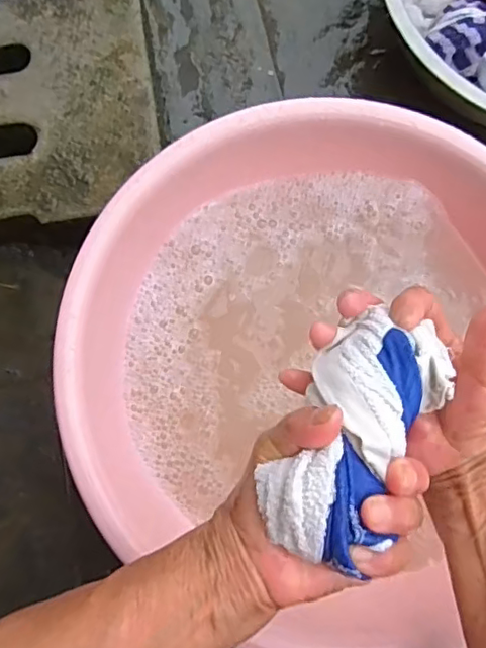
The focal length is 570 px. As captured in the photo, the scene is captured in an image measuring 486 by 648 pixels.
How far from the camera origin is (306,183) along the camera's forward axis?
0.562 m

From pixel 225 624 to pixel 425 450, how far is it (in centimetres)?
15.4

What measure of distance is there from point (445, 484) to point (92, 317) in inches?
11.27

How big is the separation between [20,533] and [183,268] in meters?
0.303

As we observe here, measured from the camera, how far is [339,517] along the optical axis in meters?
0.287

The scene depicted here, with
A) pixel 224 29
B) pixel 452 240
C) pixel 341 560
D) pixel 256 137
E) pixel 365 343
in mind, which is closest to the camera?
pixel 341 560

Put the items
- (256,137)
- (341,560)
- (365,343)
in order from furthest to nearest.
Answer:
(256,137) > (365,343) > (341,560)

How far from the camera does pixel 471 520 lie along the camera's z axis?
347 mm

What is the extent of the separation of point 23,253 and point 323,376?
1.410 ft

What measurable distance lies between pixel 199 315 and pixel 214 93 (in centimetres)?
29.1

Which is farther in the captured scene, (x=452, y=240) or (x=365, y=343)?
(x=452, y=240)

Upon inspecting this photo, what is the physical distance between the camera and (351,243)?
1.815 feet

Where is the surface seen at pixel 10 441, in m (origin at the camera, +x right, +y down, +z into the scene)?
(-0.237, 0.119, 0.587)

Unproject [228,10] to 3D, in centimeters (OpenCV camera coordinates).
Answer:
(-1.8, -39.1, 68.5)

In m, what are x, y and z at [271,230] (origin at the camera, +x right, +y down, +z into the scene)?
(0.028, -0.092, 0.555)

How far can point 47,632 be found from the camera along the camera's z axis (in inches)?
11.34

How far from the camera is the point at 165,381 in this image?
1.749 feet

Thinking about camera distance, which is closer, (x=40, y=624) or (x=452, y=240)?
(x=40, y=624)

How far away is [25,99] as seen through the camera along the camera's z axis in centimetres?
59.2

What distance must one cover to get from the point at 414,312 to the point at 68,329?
0.263 m

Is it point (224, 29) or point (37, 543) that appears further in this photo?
point (224, 29)

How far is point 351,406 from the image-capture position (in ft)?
0.999

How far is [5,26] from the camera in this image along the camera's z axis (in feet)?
1.993
